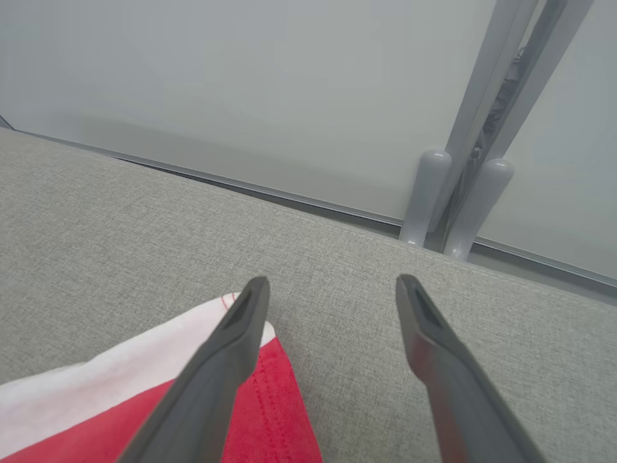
1. The surface at 375,382 or the surface at 580,110, farther from camera?
the surface at 580,110
2. Depth estimate for the surface at 136,337, please.
6.4 inches
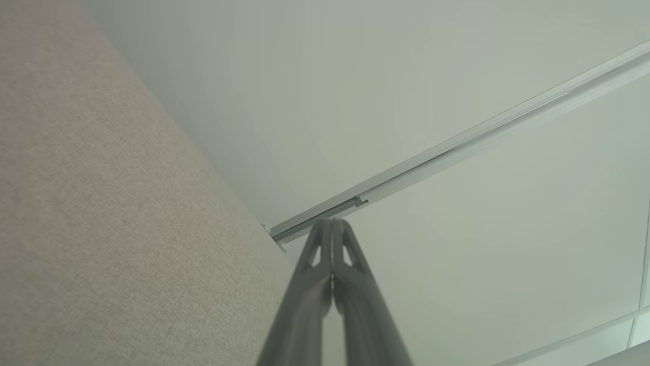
3. The surface at 152,78 or the surface at 373,158, farther from camera?
the surface at 373,158
4. Depth estimate for the surface at 509,308, please.
37.7 inches
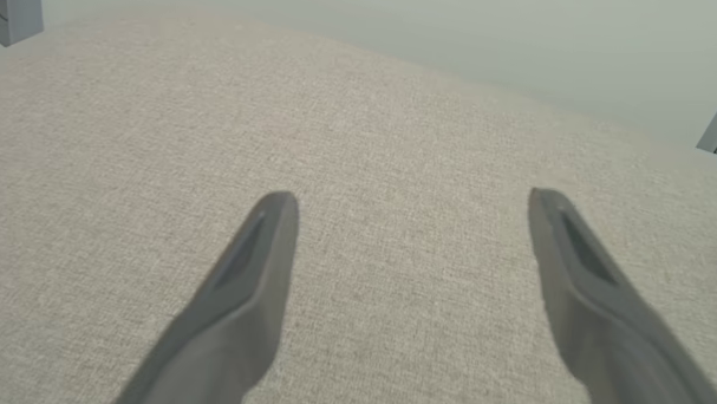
5. The surface at 351,201 or the surface at 460,379, farther from camera?
the surface at 351,201
6. Depth estimate for the surface at 314,201, please.
11.7 inches
